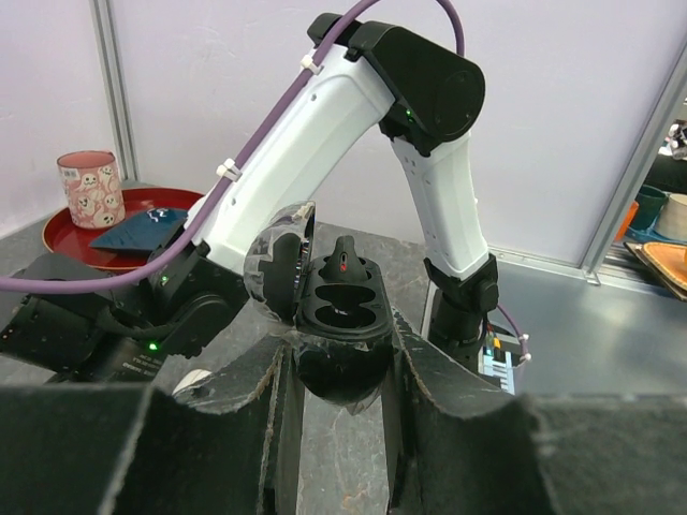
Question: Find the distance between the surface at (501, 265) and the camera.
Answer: 80.4 cm

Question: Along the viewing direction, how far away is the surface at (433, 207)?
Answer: 41.9 cm

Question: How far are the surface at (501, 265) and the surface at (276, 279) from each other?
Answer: 75.5 cm

